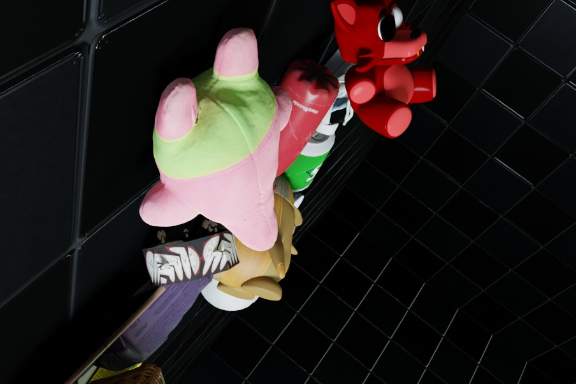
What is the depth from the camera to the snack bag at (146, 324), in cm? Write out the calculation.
Opposite edges: (201, 278), (114, 370)
Real size across the view ≈ 17.7 cm
Size in pixels = √((201 − 114)² + (370 − 278)²) = 127 px
Focal length ≈ 580 px
Distance from the camera = focal length × real size / size in pixels = 580 × 17.7 / 127 = 80.8 cm
